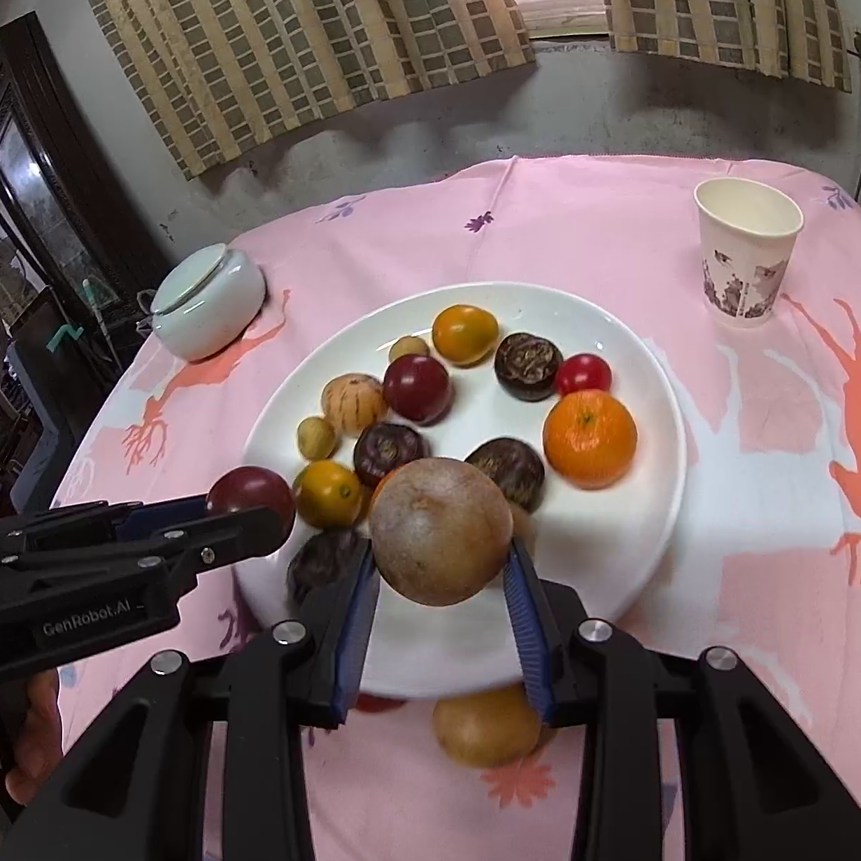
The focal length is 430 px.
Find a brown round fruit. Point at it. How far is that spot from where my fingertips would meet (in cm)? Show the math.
Where the fingertips would meet: at (448, 561), depth ≈ 12.9 cm
Brown round fruit: at (440, 539), depth ≈ 10.4 cm
Ahead = object depth - fingertip depth = 10.4 - 12.9 = -2.5 cm
Right of the fingertips ≈ -0.2 cm
Down from the fingertips ≈ -1.3 cm
Total distance = √(ahead² + right² + down²) = √((-2.5)² + (-0.2)² + (-1.3)²) = 2.8 cm
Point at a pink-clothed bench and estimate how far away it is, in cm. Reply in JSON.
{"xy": [765, 545], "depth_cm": 16.2}
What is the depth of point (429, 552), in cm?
10.4
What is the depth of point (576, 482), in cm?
19.7
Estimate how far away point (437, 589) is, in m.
0.106
